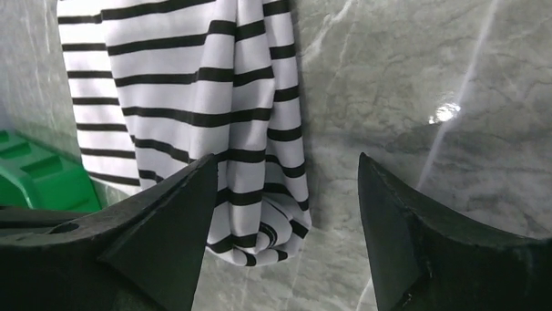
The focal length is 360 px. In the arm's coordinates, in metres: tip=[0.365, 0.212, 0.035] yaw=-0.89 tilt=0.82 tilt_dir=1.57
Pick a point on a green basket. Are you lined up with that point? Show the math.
Green basket: pixel (39, 179)
Going straight down, the gripper lands at: (317, 146)
Gap right in the picture: about -0.314 m
Gap up in the picture: about -0.120 m
Picture right, in the arm's axes = (cos(yaw), sin(yaw)) = (cos(-0.89), sin(-0.89)) = (0.629, -0.777)
Picture up, in the arm's axes = (-sin(yaw), cos(yaw)) = (0.777, 0.629)
Move = gap right * picture right + gap up * picture up = -0.314 * (0.629, -0.777) + (-0.120) * (0.777, 0.629) = (-0.291, 0.168) m
Target = tip + move = (0.365, 0.212) + (-0.291, 0.168) = (0.074, 0.380) m
Distance to move = sqrt((-0.291)^2 + 0.168^2) = 0.336 m
Lined up (within 0.02 m)? 0.336 >= 0.02, so no
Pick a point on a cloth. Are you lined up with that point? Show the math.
Cloth: pixel (177, 31)
Going straight down, the gripper lands at: (317, 146)
Gap right in the picture: about -0.068 m
Gap up in the picture: about 0.049 m
Picture right, in the arm's axes = (cos(yaw), sin(yaw)) = (cos(-0.89), sin(-0.89)) = (0.629, -0.777)
Picture up, in the arm's axes = (-sin(yaw), cos(yaw)) = (0.777, 0.629)
Move = gap right * picture right + gap up * picture up = -0.068 * (0.629, -0.777) + 0.049 * (0.777, 0.629) = (-0.005, 0.084) m
Target = tip + move = (0.365, 0.212) + (-0.005, 0.084) = (0.360, 0.296) m
Distance to move = sqrt((-0.005)^2 + 0.084^2) = 0.084 m
Lined up (within 0.02 m)? 0.084 >= 0.02, so no
